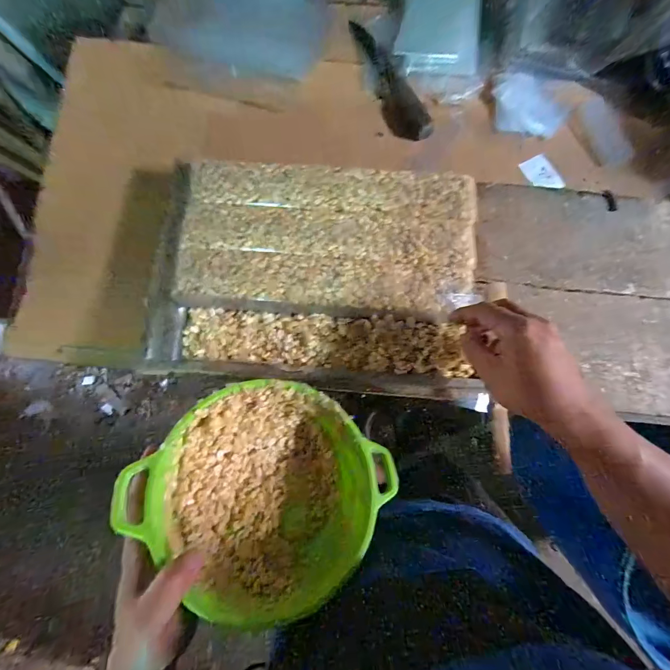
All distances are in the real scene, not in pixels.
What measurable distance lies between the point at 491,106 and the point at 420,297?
38.0 cm

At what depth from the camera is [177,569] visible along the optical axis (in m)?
0.261

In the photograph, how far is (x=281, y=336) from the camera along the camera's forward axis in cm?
41.5

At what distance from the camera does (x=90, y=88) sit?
0.545 m

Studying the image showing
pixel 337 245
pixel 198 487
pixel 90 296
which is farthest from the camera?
pixel 90 296

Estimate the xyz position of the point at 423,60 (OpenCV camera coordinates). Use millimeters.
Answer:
(140, -435, 550)

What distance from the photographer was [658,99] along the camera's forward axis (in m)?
0.531

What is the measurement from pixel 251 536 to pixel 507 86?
74.5 cm

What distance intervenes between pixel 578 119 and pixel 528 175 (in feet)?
0.396

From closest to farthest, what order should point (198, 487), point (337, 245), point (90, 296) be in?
point (198, 487) < point (337, 245) < point (90, 296)

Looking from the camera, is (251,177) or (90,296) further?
(90,296)

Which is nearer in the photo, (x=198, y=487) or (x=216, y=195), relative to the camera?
(x=198, y=487)

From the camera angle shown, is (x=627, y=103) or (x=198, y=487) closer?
(x=198, y=487)

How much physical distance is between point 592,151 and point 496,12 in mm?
270

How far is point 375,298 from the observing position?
42.7 centimetres

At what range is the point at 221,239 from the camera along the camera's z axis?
43.6 cm

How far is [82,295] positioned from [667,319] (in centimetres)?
83.4

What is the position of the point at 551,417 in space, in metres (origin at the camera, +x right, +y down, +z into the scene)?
(0.187, 0.071, 0.300)

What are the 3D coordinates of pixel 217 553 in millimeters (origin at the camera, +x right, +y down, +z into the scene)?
(-119, 221, 351)

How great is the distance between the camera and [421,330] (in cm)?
41.5

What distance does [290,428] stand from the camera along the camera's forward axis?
415 mm

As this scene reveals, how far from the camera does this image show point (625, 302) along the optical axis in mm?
469

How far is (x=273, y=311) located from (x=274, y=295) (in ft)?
0.066
